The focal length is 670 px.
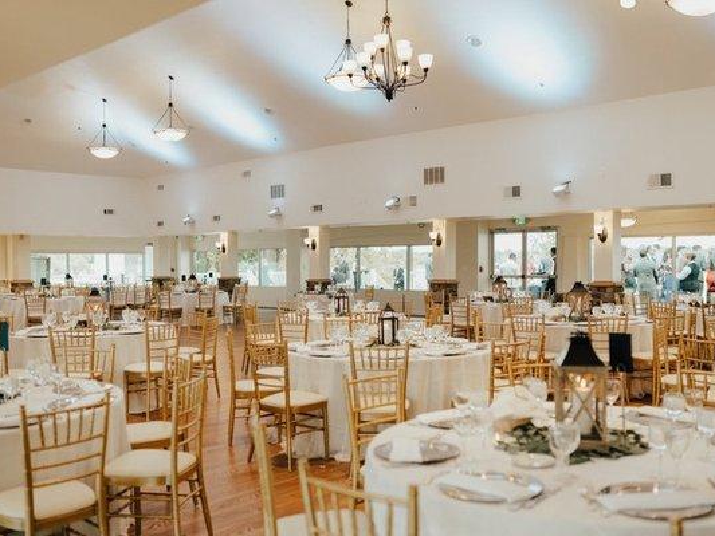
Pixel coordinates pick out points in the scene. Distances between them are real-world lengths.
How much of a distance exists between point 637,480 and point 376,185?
45.7ft

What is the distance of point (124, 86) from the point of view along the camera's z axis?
14589 millimetres

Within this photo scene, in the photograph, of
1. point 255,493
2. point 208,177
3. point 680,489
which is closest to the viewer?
point 680,489

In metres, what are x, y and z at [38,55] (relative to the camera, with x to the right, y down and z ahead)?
(-2.62, -1.75, 5.53)

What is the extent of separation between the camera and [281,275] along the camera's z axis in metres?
22.5

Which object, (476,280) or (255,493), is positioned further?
(476,280)

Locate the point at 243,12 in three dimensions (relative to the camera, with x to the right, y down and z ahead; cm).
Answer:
(-193, -433, 1141)

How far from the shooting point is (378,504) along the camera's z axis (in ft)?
8.25

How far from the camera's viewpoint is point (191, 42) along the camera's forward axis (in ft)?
40.6

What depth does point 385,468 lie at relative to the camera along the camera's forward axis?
2551 millimetres

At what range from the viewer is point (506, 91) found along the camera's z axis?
1253 cm

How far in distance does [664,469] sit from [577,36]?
9.26m

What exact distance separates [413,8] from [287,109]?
4.88 meters

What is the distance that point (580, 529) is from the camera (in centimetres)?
205

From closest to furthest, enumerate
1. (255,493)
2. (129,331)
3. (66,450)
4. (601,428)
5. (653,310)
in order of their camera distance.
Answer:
(601,428) < (66,450) < (255,493) < (129,331) < (653,310)

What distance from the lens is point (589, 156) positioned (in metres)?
12.6

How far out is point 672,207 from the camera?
11.9 meters

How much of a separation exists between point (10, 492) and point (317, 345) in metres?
3.32

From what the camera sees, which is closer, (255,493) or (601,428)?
(601,428)

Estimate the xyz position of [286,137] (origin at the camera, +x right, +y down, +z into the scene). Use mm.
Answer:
(-1740, -3200, 16498)

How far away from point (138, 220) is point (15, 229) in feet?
12.2

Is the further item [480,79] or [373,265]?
[373,265]

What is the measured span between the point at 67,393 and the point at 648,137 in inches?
427
